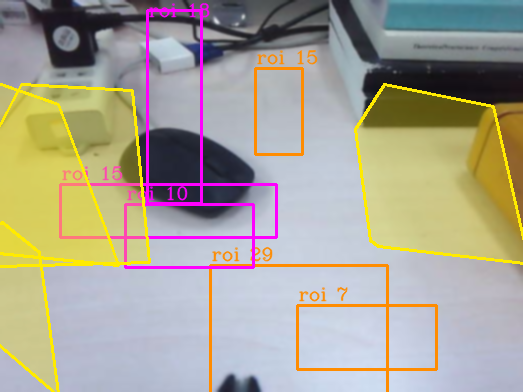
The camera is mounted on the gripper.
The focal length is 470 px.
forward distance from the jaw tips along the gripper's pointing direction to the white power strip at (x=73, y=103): 29 centimeters
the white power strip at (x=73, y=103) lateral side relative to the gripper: left
